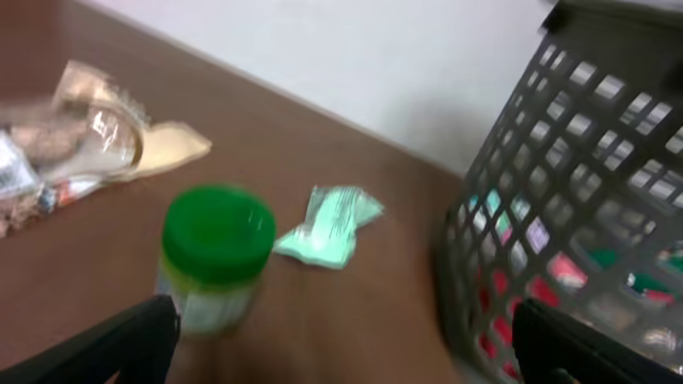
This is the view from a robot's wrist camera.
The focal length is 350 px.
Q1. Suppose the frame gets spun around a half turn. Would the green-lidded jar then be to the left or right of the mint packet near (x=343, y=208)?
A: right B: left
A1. A

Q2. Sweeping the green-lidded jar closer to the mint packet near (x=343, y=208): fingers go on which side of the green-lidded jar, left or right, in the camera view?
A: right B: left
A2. B

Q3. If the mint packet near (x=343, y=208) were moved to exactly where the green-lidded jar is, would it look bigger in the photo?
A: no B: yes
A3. B

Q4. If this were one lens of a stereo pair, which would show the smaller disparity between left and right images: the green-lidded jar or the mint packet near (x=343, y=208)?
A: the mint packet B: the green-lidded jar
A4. A

